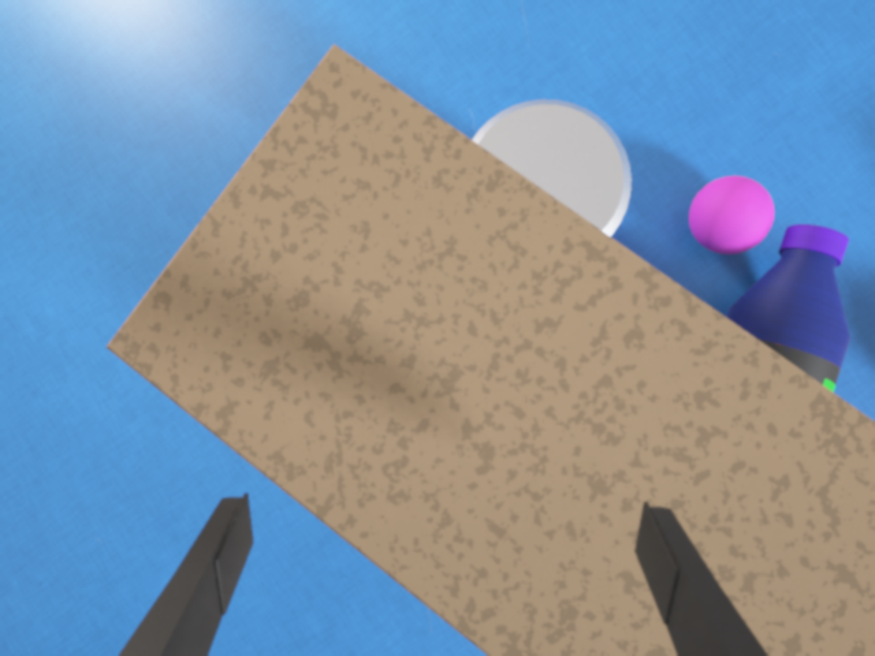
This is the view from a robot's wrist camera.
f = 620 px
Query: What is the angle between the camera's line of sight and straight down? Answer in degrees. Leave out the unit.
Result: 6
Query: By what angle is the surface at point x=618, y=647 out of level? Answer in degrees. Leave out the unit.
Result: 0
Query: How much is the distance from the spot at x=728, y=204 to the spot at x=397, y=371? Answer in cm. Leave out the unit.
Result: 27
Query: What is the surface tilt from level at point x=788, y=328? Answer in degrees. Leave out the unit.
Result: 20
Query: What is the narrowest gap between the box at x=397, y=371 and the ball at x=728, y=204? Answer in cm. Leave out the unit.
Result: 9
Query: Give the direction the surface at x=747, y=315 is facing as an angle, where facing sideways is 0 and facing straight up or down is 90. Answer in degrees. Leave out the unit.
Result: 28
